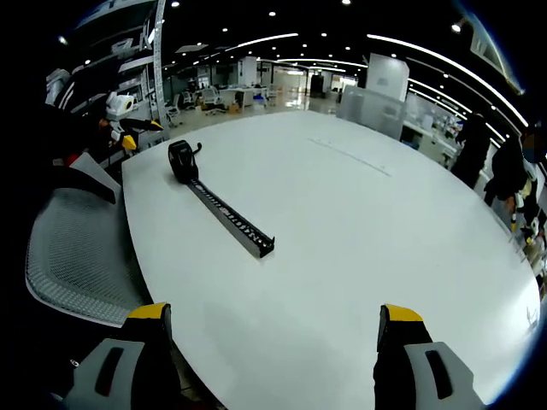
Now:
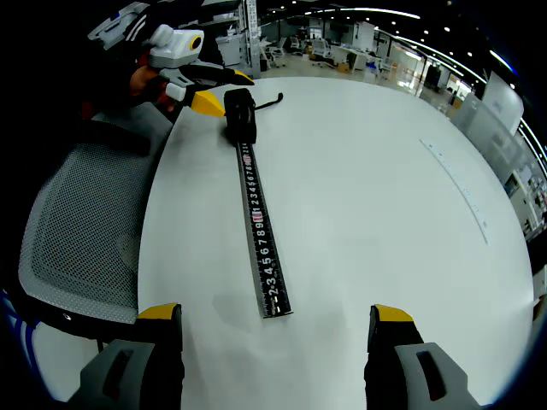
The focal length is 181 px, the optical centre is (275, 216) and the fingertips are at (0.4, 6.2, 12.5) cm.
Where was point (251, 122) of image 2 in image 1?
[194, 164]
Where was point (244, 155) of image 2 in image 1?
[196, 185]
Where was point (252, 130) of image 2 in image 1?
[196, 170]
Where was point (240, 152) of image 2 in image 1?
[191, 185]
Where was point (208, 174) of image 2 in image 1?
[173, 205]
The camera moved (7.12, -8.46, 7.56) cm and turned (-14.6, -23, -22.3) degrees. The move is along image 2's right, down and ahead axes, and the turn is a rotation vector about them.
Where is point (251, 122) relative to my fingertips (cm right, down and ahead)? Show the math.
Match in image 1: (194, 164)
Lens distortion: too large to triangulate
Depth ≈ 25.9 cm
Right of the camera ≈ -3.8 cm
Down from the camera ≈ -15.0 cm
From the fingertips = (right, down, depth) - fingertips = (-3.8, -15.0, 25.9) - (0.4, 6.2, 12.5) = (-4.2, -21.2, 13.4) cm
If I closed now, would that point be between the fingertips? no
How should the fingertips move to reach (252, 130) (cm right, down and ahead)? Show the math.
Match in image 1: (196, 170)
Lens distortion: too large to triangulate
Depth ≈ 26.4 cm
Right of the camera ≈ -3.7 cm
Down from the camera ≈ -13.8 cm
From the fingertips = (right, down, depth) - fingertips = (-3.7, -13.8, 26.4) - (0.4, 6.2, 12.5) = (-4.1, -20.0, 13.9) cm
If I closed now, would that point be between the fingertips? no
